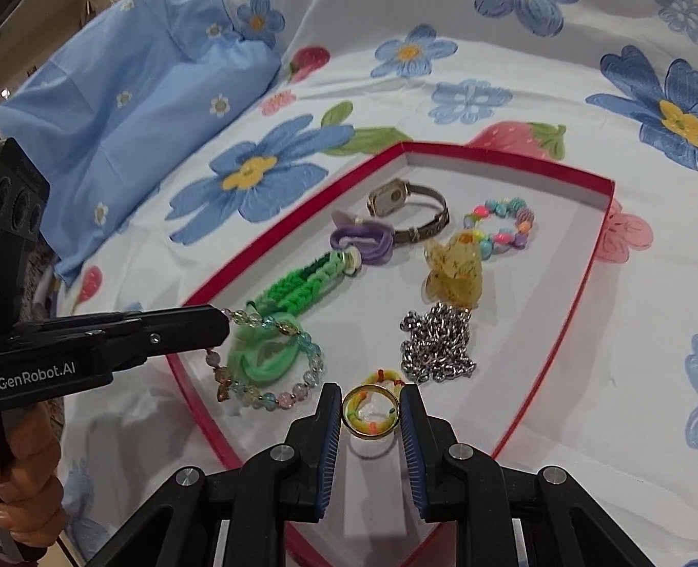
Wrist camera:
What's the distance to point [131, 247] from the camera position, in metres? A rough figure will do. About 0.38 m.
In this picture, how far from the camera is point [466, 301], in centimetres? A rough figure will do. About 16 cm.
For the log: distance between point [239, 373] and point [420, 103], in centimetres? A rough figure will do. About 40 cm.
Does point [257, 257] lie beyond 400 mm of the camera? No.
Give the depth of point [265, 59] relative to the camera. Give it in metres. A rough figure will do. About 0.55 m.
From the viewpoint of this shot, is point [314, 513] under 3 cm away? No.
